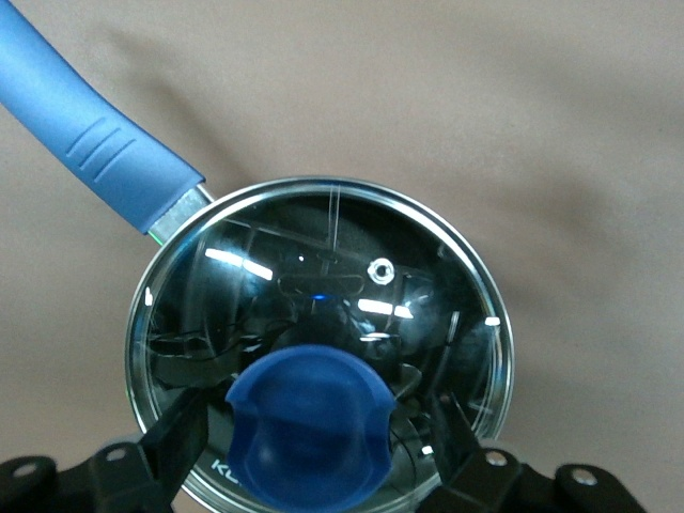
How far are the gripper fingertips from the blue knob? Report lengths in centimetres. Around 3 cm.
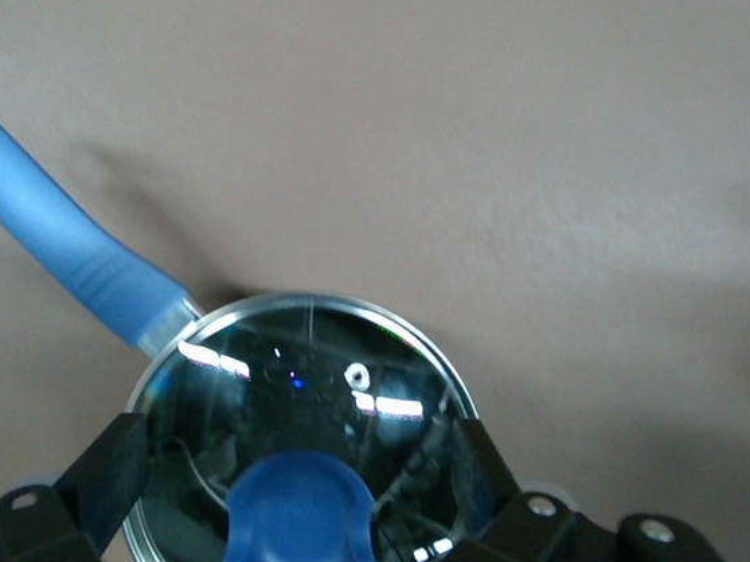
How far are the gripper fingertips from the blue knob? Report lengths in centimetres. Around 4 cm.
